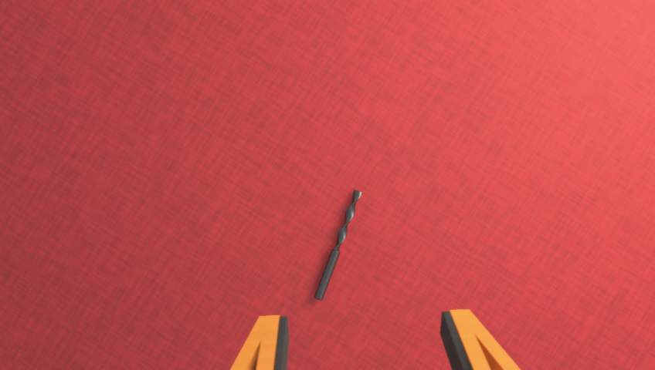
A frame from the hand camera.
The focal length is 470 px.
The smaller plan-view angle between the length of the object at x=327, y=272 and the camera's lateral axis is 70°.
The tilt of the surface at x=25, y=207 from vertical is 90°.
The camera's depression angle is 89°.
